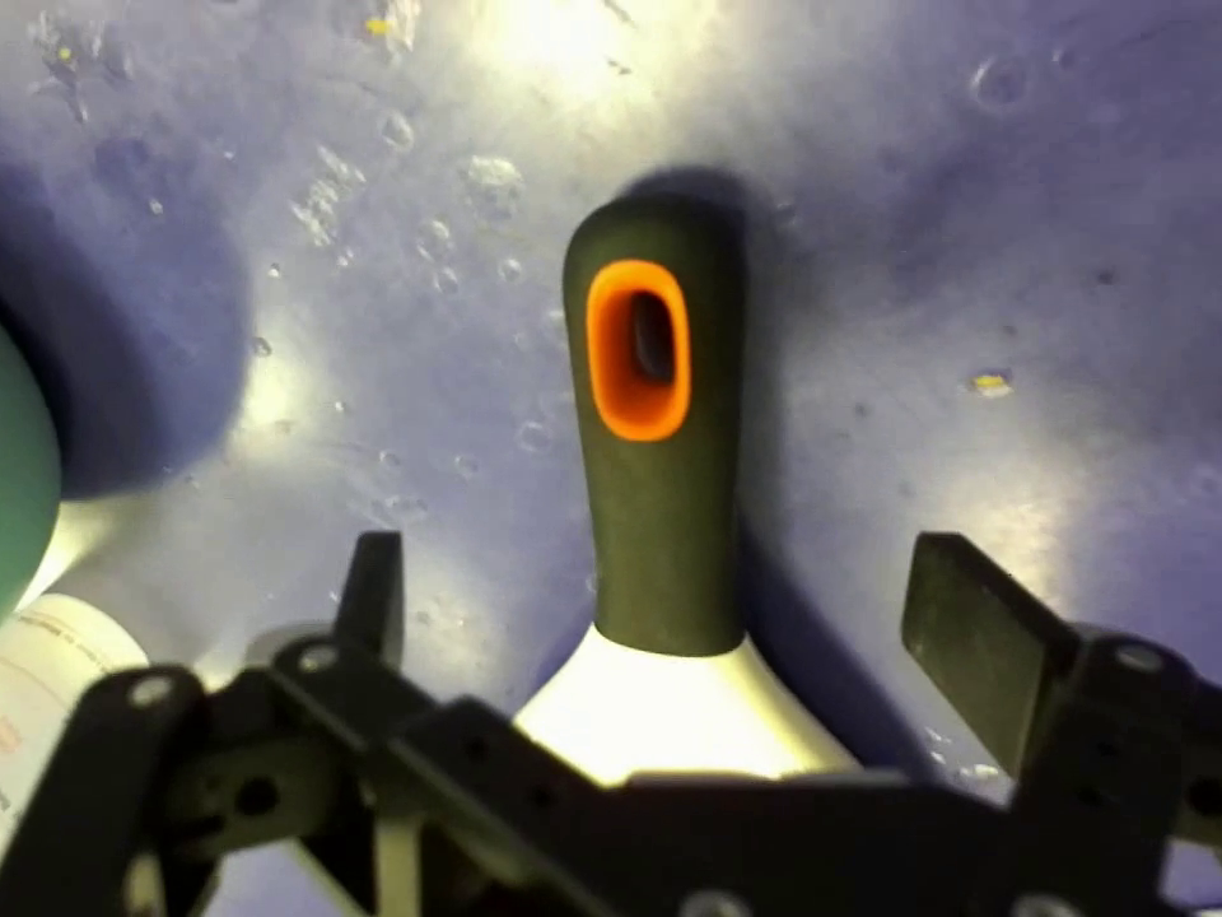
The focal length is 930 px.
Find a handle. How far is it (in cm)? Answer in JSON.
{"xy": [652, 259], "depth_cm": 17.4}
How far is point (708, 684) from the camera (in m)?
0.225
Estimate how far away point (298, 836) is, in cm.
11.5
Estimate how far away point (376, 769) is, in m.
0.094
